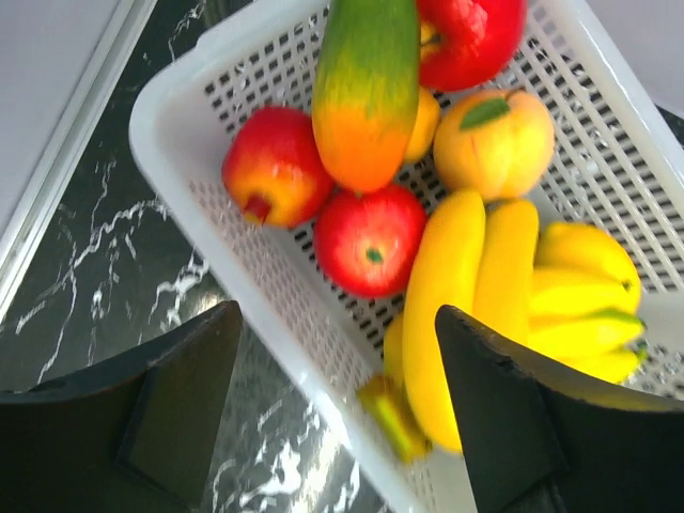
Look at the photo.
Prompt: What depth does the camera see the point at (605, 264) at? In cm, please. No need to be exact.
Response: Approximately 27 cm.

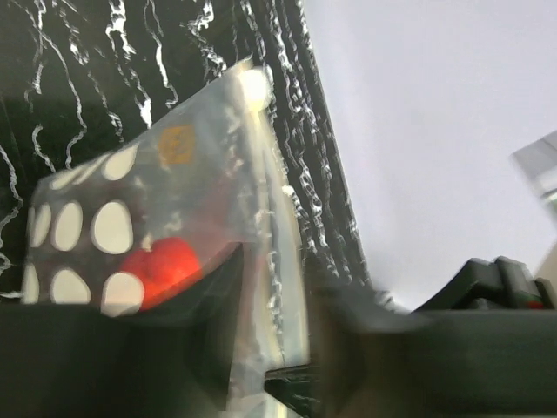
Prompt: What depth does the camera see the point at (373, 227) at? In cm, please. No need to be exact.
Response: Approximately 70 cm.

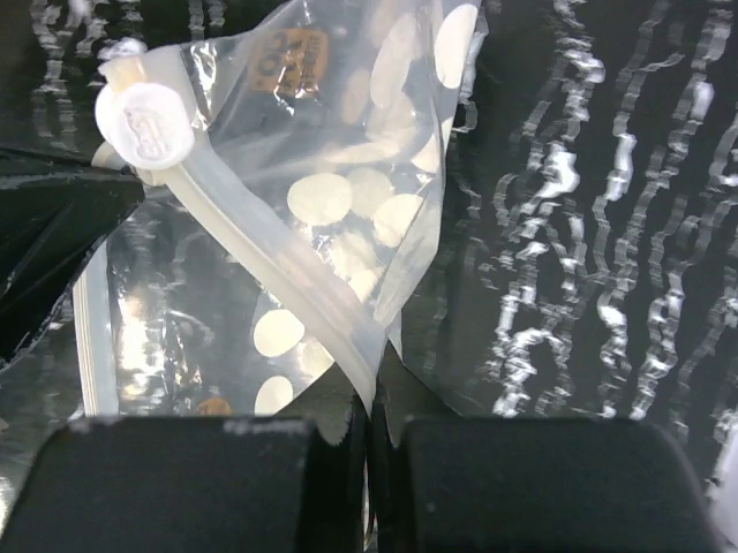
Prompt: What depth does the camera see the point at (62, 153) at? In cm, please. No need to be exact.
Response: Approximately 29 cm.

